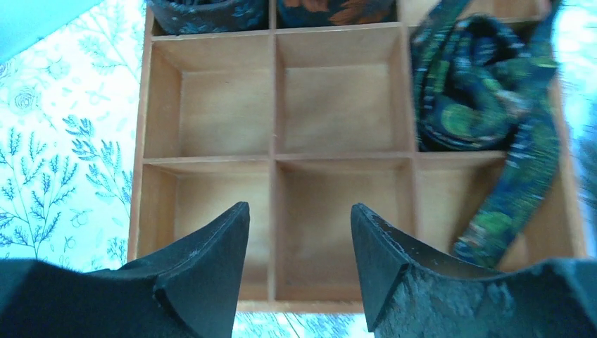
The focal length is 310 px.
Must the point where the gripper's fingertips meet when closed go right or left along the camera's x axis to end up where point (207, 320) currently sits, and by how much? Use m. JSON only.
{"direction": "left", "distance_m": 0.026}

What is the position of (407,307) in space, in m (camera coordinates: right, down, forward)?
(0.025, 0.032, 0.072)

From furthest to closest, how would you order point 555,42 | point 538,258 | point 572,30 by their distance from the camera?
point 572,30
point 538,258
point 555,42

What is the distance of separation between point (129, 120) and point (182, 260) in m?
0.212

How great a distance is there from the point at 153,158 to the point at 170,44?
80mm

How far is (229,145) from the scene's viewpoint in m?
0.234

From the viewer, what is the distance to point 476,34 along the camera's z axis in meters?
0.166

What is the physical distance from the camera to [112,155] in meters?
0.244

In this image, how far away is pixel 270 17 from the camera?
0.198m

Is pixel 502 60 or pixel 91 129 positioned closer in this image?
pixel 502 60

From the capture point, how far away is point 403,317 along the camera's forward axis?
0.075 meters

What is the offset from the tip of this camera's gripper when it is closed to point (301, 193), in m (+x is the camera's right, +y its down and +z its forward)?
(0.001, -0.003, 0.075)

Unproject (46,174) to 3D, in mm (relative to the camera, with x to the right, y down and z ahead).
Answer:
(-209, 2, 246)

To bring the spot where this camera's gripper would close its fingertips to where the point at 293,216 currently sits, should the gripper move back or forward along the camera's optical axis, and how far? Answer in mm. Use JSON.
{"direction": "forward", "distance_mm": 73}

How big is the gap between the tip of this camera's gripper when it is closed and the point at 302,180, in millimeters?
77

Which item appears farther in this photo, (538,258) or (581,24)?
(581,24)

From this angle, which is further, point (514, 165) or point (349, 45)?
point (349, 45)

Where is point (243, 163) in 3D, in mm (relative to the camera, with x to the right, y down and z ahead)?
(-37, -6, 194)

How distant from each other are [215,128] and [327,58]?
10.1 centimetres

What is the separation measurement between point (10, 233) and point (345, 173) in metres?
0.269

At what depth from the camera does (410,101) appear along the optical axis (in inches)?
7.11

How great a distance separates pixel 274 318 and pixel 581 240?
189 mm

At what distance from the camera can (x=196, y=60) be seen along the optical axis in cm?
22.9

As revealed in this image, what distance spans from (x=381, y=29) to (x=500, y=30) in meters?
0.066

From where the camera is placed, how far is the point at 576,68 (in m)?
0.225

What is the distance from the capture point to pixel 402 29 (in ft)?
0.625

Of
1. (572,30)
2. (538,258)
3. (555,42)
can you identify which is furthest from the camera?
(572,30)
